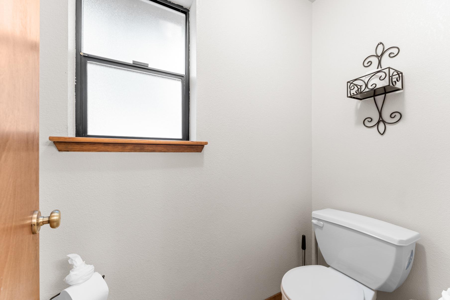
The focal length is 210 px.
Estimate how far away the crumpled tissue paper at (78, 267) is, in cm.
81.3
